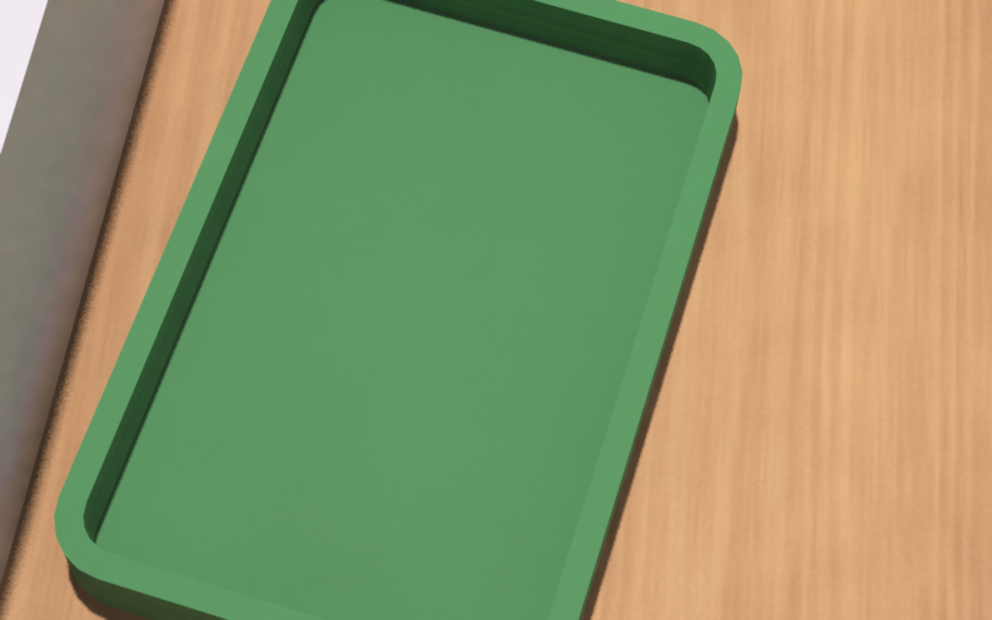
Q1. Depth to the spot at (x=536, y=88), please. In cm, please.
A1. 45.8cm or so.

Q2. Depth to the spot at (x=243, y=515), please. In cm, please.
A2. 41.4cm or so.

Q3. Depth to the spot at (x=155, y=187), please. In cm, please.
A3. 44.9cm or so.

